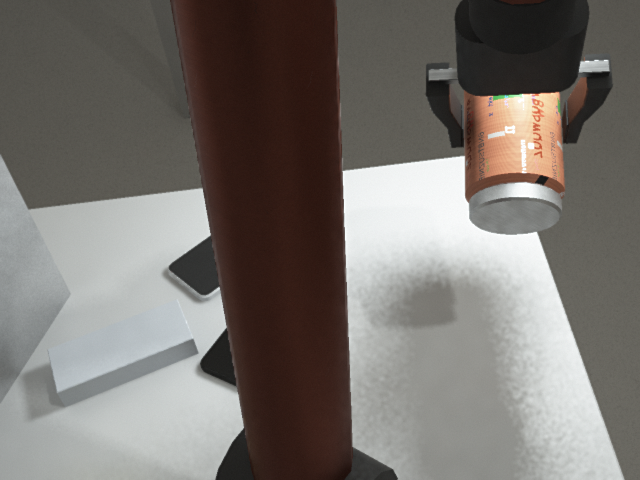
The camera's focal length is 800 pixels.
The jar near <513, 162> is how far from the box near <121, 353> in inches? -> ~15.7 inches
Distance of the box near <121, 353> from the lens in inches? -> 29.3 inches from the camera.
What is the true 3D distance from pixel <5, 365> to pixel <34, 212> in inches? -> Around 9.8 inches, point to point.
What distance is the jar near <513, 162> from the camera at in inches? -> Roughly 23.1 inches.
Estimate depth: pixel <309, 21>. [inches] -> 11.7 inches from the camera.
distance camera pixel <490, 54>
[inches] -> That's 19.8 inches.
